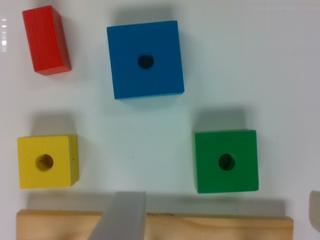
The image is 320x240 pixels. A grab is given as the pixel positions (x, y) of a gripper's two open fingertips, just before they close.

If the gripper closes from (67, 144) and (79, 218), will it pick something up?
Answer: No

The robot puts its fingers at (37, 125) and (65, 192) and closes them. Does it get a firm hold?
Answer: Yes

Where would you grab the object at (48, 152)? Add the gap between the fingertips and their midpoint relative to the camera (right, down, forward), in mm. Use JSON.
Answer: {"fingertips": [[16, 160], [87, 158]], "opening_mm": 74, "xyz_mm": [-114, 41, 322]}

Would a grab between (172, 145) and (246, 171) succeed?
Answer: No

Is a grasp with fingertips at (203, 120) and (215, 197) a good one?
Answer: Yes

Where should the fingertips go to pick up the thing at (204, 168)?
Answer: [[182, 159], [261, 157]]

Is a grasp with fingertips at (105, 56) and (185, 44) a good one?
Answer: Yes

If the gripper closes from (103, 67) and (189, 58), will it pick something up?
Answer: Yes

